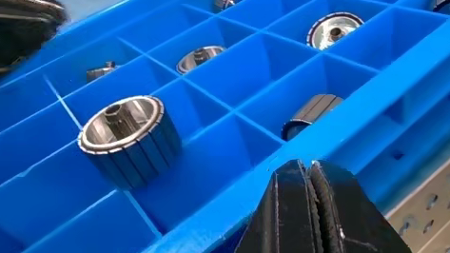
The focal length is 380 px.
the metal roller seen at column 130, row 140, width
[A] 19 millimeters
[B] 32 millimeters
[B]
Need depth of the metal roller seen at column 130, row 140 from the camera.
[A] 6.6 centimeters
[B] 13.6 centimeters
[B]
